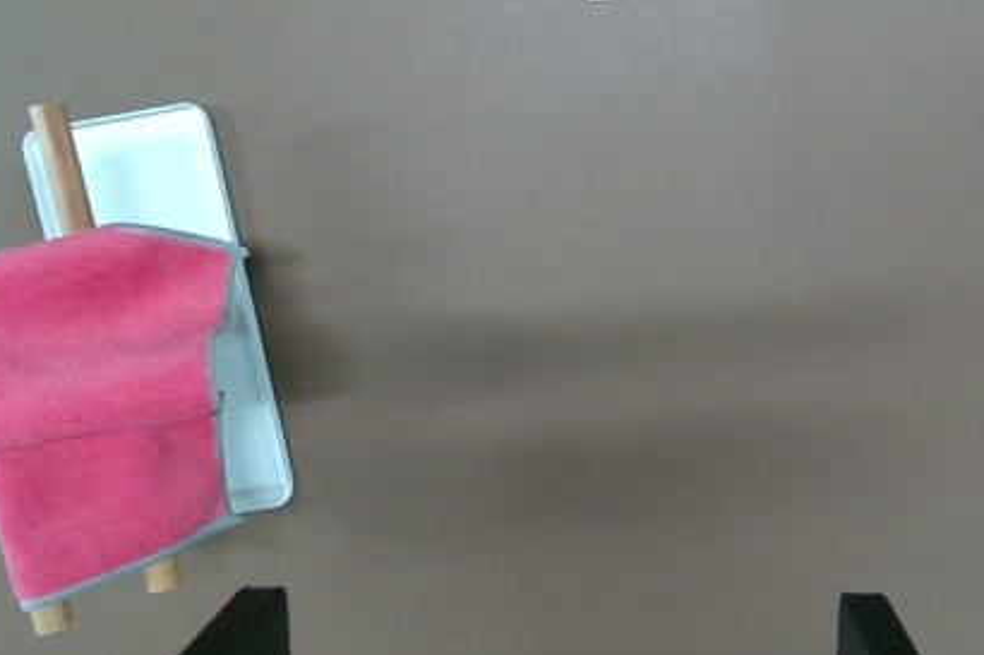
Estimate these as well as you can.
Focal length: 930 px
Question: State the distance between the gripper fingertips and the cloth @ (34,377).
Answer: 346 mm.

